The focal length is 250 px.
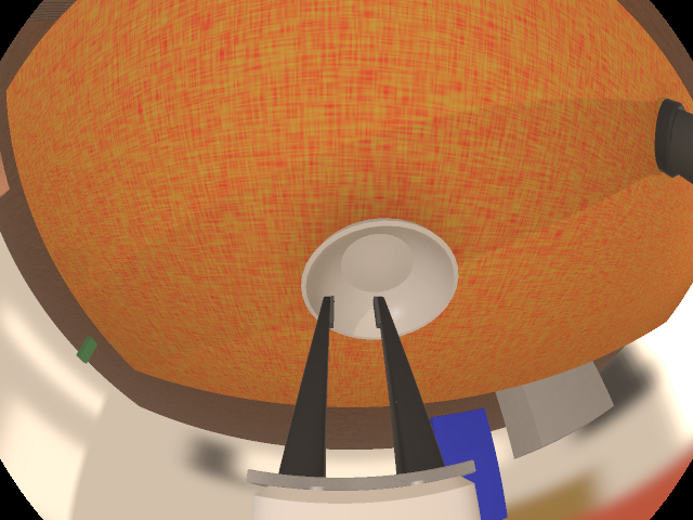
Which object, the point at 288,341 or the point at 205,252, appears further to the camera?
the point at 288,341

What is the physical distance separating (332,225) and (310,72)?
9.6 centimetres

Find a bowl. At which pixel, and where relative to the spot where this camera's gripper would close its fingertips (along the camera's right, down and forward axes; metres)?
(381,272), offset (0.021, -0.017, 0.013)

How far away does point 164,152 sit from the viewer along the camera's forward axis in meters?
0.125

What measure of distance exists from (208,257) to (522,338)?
354 mm

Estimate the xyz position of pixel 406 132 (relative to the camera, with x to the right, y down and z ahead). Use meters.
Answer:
(0.034, -0.072, 0.125)

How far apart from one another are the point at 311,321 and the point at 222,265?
0.301 feet

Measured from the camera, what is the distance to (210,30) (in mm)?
83

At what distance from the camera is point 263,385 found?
1.014ft

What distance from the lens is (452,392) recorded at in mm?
330

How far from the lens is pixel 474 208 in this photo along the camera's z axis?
151mm

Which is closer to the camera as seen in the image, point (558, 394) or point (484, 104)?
point (484, 104)

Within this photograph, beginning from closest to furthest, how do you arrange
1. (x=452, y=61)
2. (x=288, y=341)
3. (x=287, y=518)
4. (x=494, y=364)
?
(x=287, y=518) < (x=452, y=61) < (x=288, y=341) < (x=494, y=364)

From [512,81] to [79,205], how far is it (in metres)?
0.373

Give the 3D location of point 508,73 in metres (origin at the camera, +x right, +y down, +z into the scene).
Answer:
(0.096, -0.111, 0.095)

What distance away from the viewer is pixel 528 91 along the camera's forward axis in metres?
0.100

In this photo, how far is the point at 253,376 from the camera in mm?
294

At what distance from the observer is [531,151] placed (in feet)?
0.404
